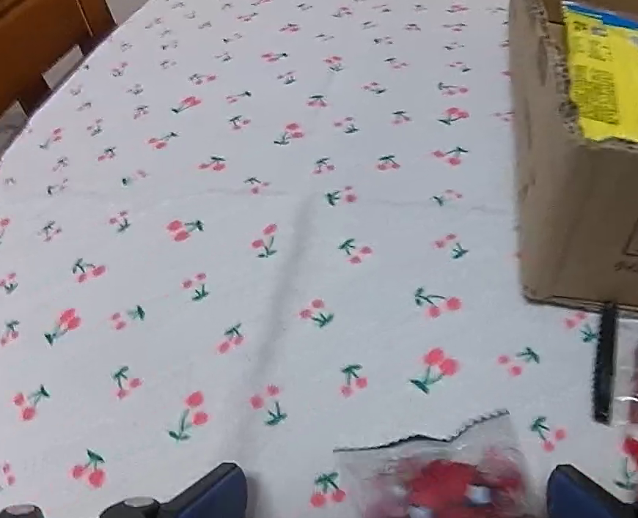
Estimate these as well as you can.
Q1. I need to know: is pixel <592, 161> over 10 inches from the camera?
A1. no

Q2. Which would the camera see as farther away: pixel <81, 160> or pixel <76, 493>?
A2. pixel <81, 160>

Q3. Please estimate how far pixel <81, 160> lies from pixel <301, 18>. Report lengths in inches. Roughly is fine.
A3. 7 inches

Q4. Pixel <434, 334> — depth in inches? Roughly is fine.
A4. 7 inches

Q5. Find the distance between pixel <491, 141> and pixel <434, 334>. Report lengths in inches. Roughly is fine.
A5. 5 inches

Q6. How far would I have to move to get from pixel <592, 161> to pixel <11, 436> in a straight line in inches? Roughly is fine.
A6. 9 inches

Q7. So how far away from us is pixel <491, 141> in this picture in inches? Roughly is fine.
A7. 10 inches

